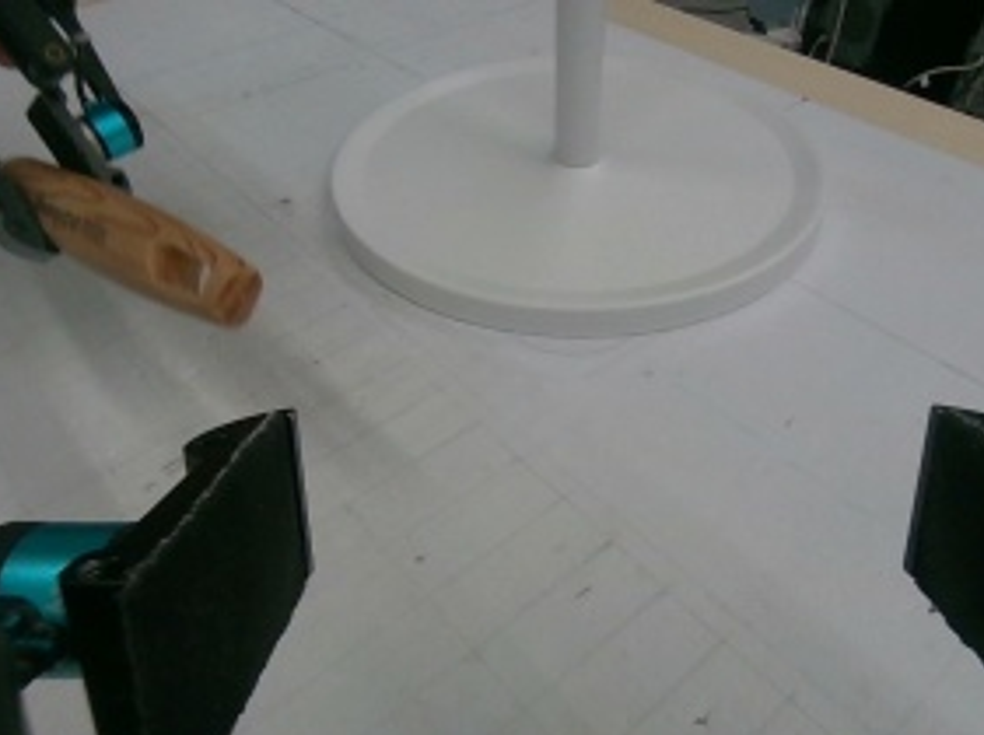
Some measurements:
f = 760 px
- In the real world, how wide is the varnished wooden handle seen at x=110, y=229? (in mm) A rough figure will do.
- 21 mm
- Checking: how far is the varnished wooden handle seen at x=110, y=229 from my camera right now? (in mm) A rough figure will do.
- 199 mm
